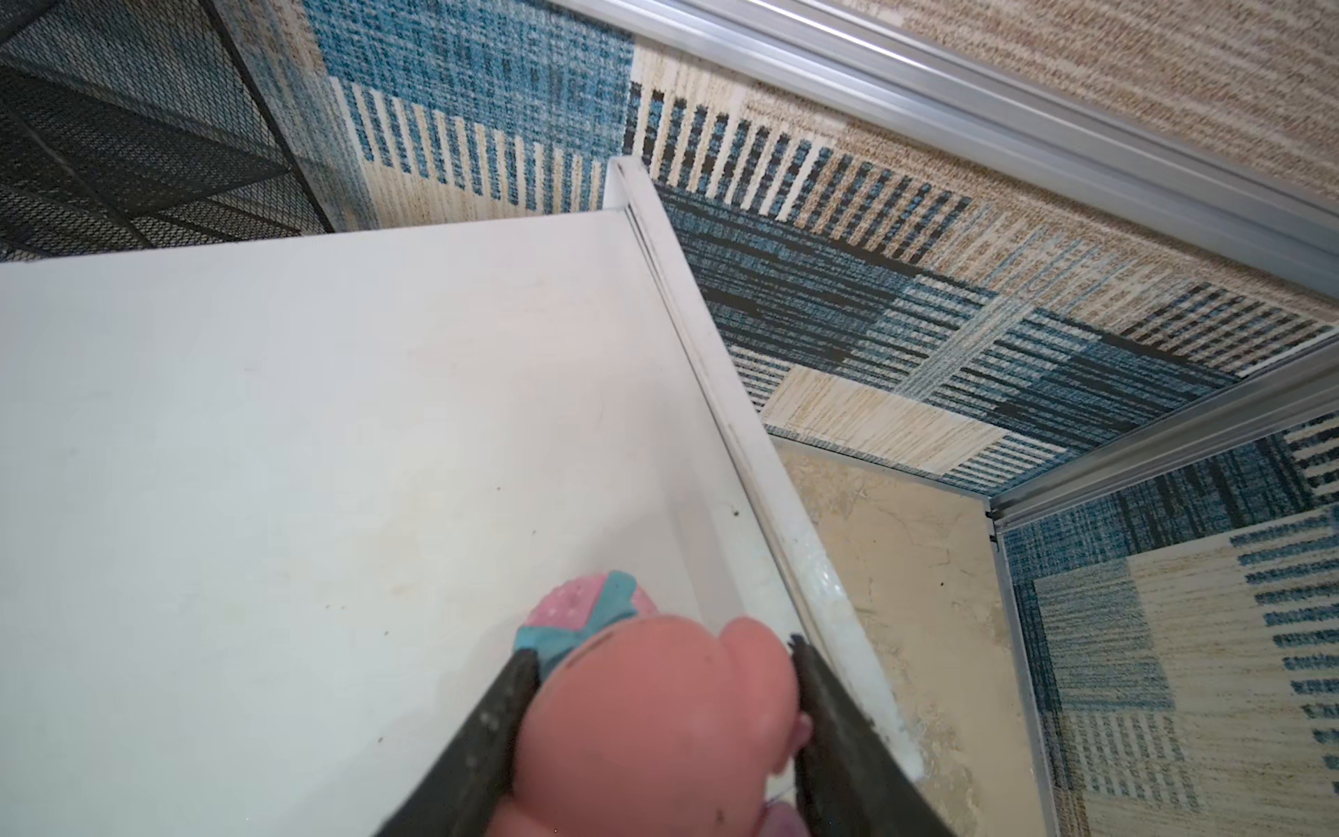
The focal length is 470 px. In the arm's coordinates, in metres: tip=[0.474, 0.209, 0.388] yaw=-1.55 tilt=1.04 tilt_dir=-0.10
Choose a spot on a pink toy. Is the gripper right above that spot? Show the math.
Pink toy: pixel (653, 731)
Where the gripper would land: (656, 681)
Error right in the picture ~ -0.005 m
Error up in the picture ~ -0.008 m
Picture right, in the arm's axes = (cos(yaw), sin(yaw)) = (cos(-1.55), sin(-1.55)) = (0.021, -1.000)
Picture up, in the arm's axes = (-sin(yaw), cos(yaw)) = (1.000, 0.021)
Move = error right * picture right + error up * picture up = -0.005 * (0.021, -1.000) + (-0.008) * (1.000, 0.021) = (-0.008, 0.005) m
New position = tip + move = (0.474, 0.209) + (-0.008, 0.005) = (0.466, 0.214) m
Length of the move = sqrt((-0.008)**2 + 0.005**2) = 0.009 m
Lined up (within 0.02 m)? 0.009 < 0.02, so yes
